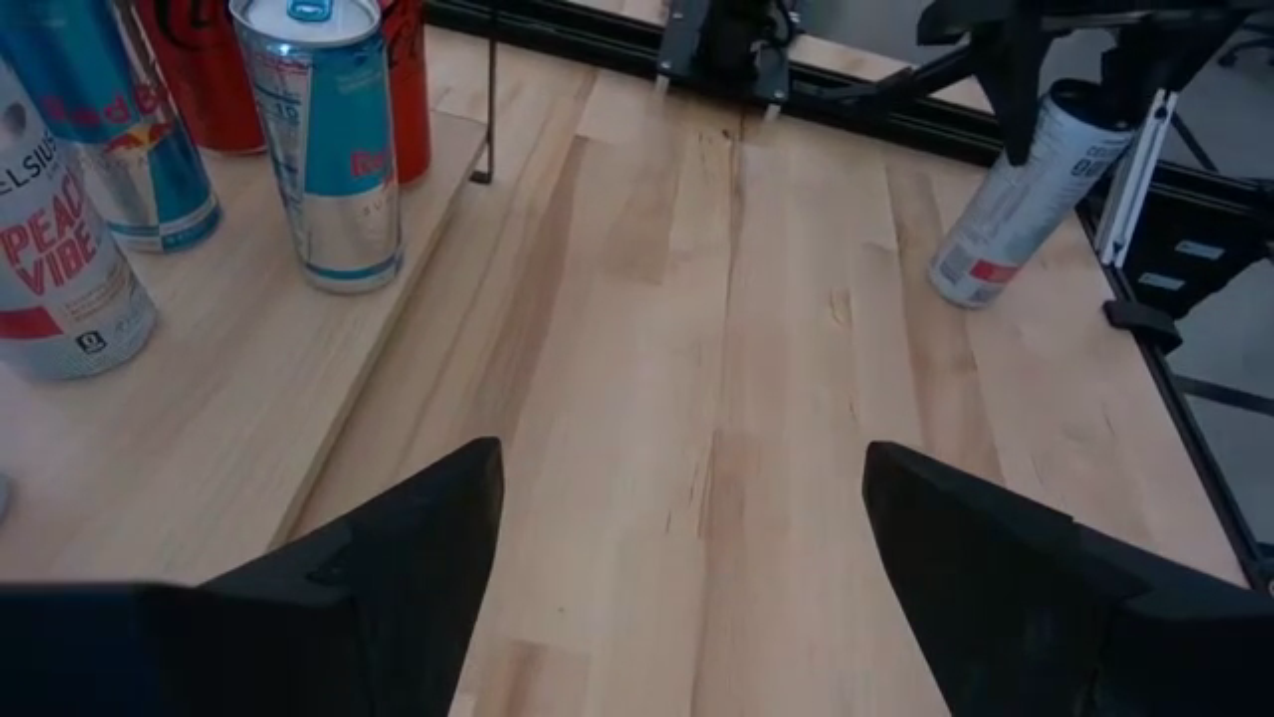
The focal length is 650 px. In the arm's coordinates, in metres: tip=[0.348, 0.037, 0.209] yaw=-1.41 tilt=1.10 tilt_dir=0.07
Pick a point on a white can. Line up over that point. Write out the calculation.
White can: at (76, 309)
Spot straight below the gripper: below the picture
Error right in the picture ≈ -0.217 m
Error up in the picture ≈ 0.125 m
Picture right, in the arm's axes = (cos(yaw), sin(yaw)) = (cos(-1.41), sin(-1.41)) = (0.160, -0.987)
Picture up, in the arm's axes = (-sin(yaw), cos(yaw)) = (0.987, 0.160)
Move = error right * picture right + error up * picture up = -0.217 * (0.160, -0.987) + 0.125 * (0.987, 0.160) = (0.089, 0.234) m
Target = tip + move = (0.348, 0.037) + (0.089, 0.234) = (0.437, 0.271) m
Distance to move = sqrt(0.089^2 + 0.234^2) = 0.250 m
Lined up before the move (within 0.02 m)? 0.250 >= 0.02, so no
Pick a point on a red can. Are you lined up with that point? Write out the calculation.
Red can: at (206, 92)
Spot straight below the gripper: below the picture
Error right in the picture ≈ -0.230 m
Error up in the picture ≈ 0.275 m
Picture right, in the arm's axes = (cos(yaw), sin(yaw)) = (cos(-1.41), sin(-1.41)) = (0.160, -0.987)
Picture up, in the arm's axes = (-sin(yaw), cos(yaw)) = (0.987, 0.160)
Move = error right * picture right + error up * picture up = -0.230 * (0.160, -0.987) + 0.275 * (0.987, 0.160) = (0.235, 0.271) m
Target = tip + move = (0.348, 0.037) + (0.235, 0.271) = (0.583, 0.308) m
Distance to move = sqrt(0.235^2 + 0.271^2) = 0.359 m
Lined up (within 0.02 m)? 0.359 >= 0.02, so no
